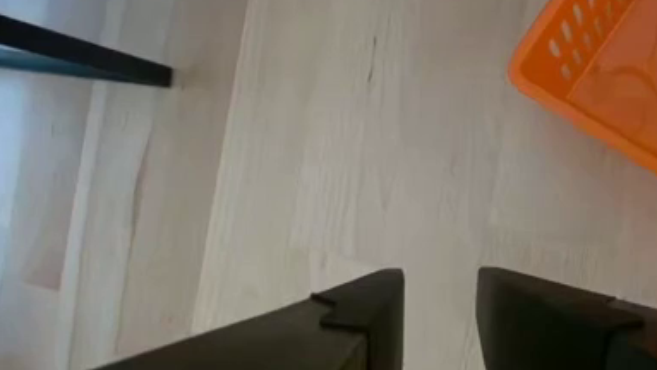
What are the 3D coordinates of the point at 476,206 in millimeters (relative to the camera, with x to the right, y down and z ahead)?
(66, 10, 242)

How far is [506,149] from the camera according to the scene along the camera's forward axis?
0.785ft

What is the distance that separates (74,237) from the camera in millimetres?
334

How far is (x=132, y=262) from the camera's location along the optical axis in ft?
1.03

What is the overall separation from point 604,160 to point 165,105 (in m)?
0.23

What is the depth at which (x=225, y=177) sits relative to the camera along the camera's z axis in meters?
0.30

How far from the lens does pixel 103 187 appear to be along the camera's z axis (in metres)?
0.33

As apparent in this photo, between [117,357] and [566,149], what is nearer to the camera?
[566,149]

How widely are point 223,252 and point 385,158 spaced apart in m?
0.10

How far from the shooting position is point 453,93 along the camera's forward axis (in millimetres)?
251

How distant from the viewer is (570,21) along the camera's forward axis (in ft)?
0.61

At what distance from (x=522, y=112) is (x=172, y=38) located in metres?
0.19

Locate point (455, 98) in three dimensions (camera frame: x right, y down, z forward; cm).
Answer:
(5.8, -3.9, 25.1)

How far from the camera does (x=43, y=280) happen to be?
0.34 m

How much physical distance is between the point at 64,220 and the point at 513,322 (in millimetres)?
314

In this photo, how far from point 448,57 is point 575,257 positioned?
106 millimetres

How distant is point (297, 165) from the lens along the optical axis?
28.0cm

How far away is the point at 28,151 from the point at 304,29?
0.19 metres

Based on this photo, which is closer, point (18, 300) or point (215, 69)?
point (215, 69)

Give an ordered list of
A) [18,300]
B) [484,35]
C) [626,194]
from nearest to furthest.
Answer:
[626,194], [484,35], [18,300]

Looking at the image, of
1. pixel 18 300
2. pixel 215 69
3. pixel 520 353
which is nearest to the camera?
pixel 520 353

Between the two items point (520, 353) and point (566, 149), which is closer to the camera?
point (520, 353)

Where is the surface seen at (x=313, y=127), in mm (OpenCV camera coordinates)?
(-7, -28, 278)
